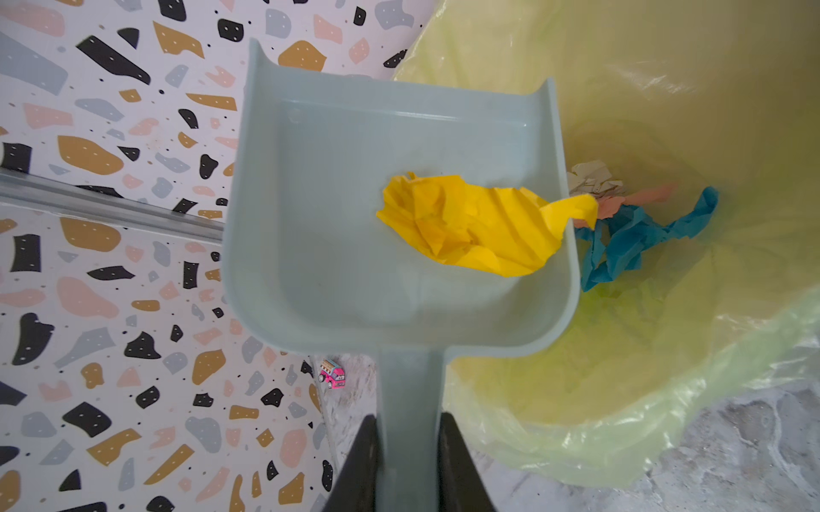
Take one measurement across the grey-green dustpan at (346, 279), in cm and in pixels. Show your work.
Real size ≈ 11.5 cm
Endpoints: (222, 263), (575, 310)
Size in pixels = sqrt((575 - 222)^2 + (310 - 263)^2) = 356 px
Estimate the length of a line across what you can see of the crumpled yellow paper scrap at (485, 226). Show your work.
Real size ≈ 7.5 cm
Endpoints: (379, 211), (562, 238)
Size in pixels = sqrt((562 - 379)^2 + (238 - 211)^2) = 185 px
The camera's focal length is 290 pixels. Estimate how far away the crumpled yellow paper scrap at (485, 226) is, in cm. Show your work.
Distance = focal length * real size / size in pixels = 290 * 7.5 / 185 = 11.8 cm
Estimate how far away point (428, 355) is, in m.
0.089
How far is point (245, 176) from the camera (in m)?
0.104
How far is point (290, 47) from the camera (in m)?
0.382
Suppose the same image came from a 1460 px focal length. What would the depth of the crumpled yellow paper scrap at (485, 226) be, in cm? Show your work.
Distance = focal length * real size / size in pixels = 1460 * 7.5 / 185 = 59.2 cm
